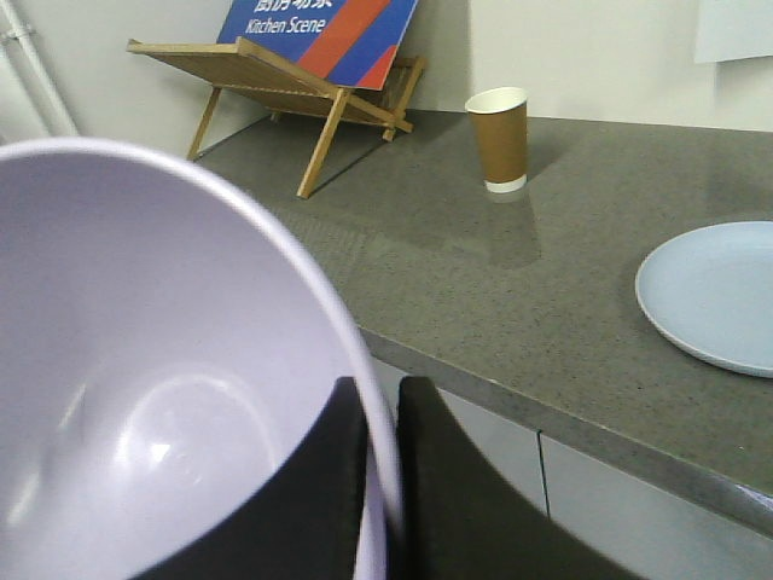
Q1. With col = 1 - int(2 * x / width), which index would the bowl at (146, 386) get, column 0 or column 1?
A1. column 1

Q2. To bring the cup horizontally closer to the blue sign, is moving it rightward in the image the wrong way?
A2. yes

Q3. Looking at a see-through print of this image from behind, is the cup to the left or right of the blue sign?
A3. left

